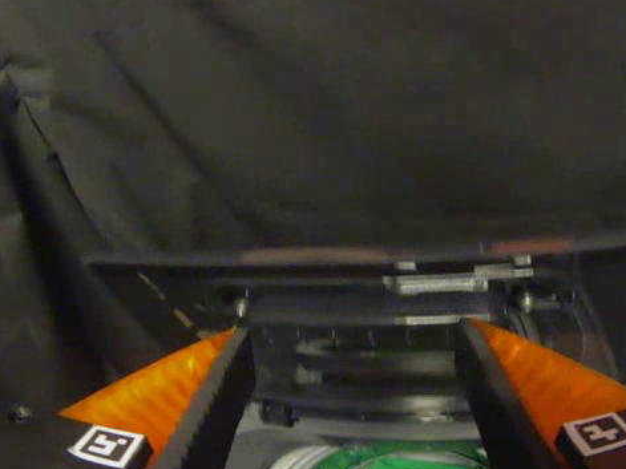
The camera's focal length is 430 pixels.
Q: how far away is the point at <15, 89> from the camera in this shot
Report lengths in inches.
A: Estimated at 19.1 inches.
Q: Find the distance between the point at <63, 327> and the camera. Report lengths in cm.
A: I'd estimate 63.3 centimetres.
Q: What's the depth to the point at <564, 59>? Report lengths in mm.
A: The camera is 359 millimetres from the point at <564, 59>.
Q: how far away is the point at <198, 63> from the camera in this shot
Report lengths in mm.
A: Around 503 millimetres.
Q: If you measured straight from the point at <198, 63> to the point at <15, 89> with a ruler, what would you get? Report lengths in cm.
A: Somewhere around 30.0 centimetres.
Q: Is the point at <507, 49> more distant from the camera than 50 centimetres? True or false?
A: false
